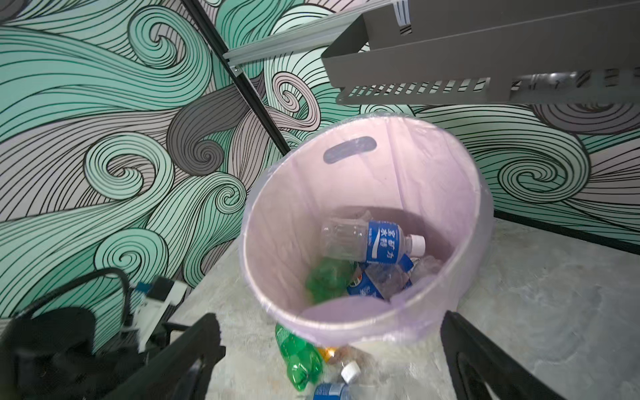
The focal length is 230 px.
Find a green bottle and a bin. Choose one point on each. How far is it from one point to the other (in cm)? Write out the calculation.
Green bottle: at (301, 356), depth ~ 40.0 cm
Bin: at (383, 163), depth ~ 36.2 cm
Gap in the image plane ~ 34.4 cm
Depth gap = 40.0 - 36.2 = 3.8 cm
Distance = sqrt(gap in the image plane**2 + depth gap**2) = sqrt(34.4**2 + 3.8**2) = 34.6 cm
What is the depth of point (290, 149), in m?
0.877
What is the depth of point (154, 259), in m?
0.643
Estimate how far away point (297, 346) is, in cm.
41.1
